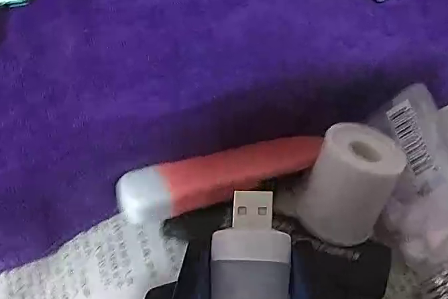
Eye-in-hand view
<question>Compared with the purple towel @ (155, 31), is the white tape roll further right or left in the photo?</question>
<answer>Right.</answer>
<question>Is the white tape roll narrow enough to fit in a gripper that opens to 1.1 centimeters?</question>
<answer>No.</answer>
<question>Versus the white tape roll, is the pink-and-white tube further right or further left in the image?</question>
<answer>Left.</answer>
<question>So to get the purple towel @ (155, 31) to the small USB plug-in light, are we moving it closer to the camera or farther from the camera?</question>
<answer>Closer.</answer>
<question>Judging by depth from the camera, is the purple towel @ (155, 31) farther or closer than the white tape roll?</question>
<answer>Farther.</answer>
